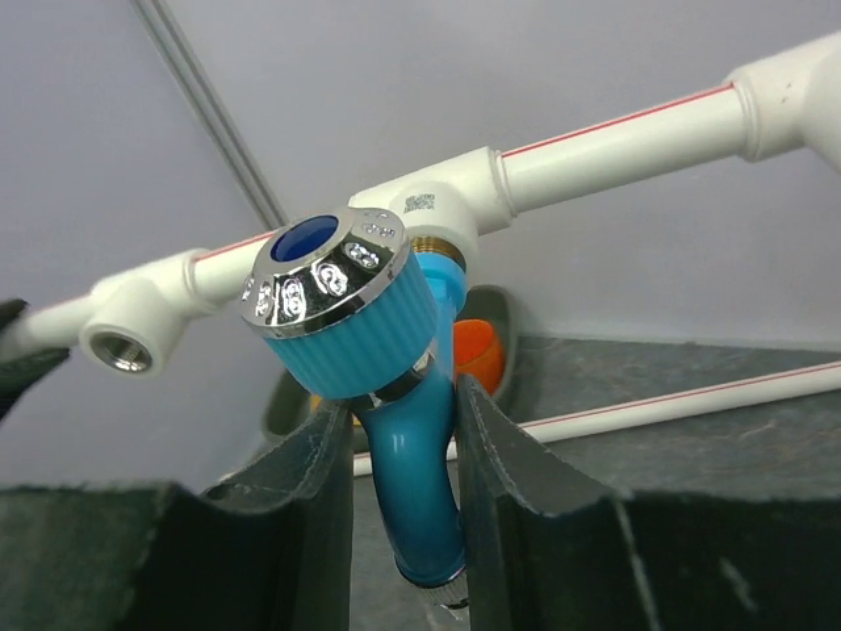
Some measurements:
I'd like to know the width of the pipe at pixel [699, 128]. 2.4 centimetres
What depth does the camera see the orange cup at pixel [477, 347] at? 60.8 centimetres, roughly.
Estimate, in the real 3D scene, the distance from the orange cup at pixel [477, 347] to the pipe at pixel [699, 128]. About 44.0 centimetres apart.
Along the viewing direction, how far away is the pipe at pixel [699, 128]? The depth is 18.1 centimetres.
